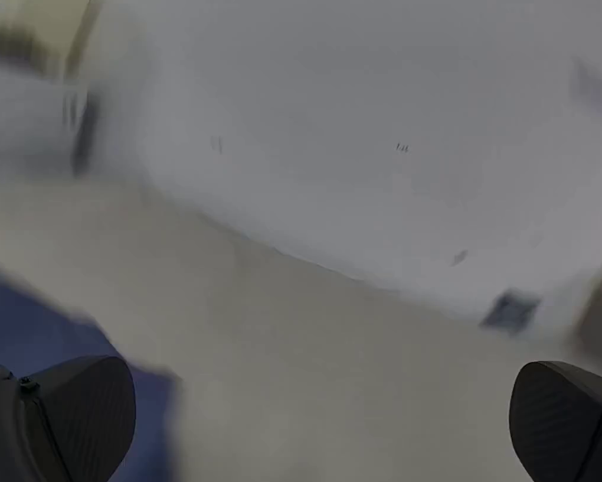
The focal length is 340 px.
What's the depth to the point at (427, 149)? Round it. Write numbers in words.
Forty inches.
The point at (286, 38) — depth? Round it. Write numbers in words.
Thirty-nine inches.
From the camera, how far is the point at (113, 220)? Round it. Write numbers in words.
Twenty-eight inches.
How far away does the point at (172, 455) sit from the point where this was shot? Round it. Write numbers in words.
Eleven inches.
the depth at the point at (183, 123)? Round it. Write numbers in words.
Forty-three inches.
